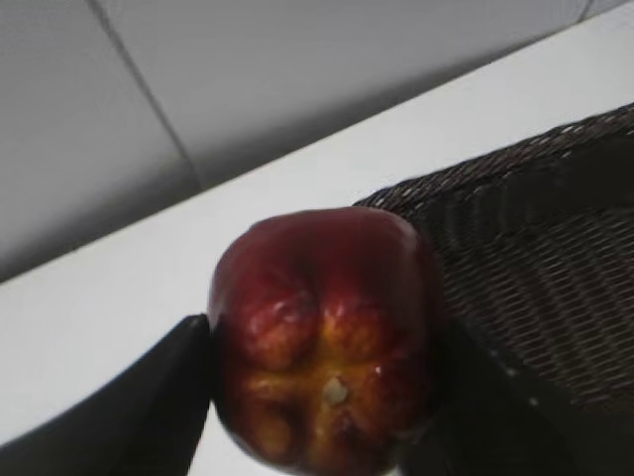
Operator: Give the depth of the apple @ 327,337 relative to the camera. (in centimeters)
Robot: ~9.8 cm
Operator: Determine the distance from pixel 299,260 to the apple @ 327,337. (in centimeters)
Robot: ~1.8 cm
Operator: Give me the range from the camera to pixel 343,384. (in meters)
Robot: ~0.100 m
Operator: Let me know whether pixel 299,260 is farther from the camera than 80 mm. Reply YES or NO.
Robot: YES
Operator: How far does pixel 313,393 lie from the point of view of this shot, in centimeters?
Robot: ~10.0 cm
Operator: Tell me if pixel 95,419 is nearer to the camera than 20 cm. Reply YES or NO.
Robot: YES
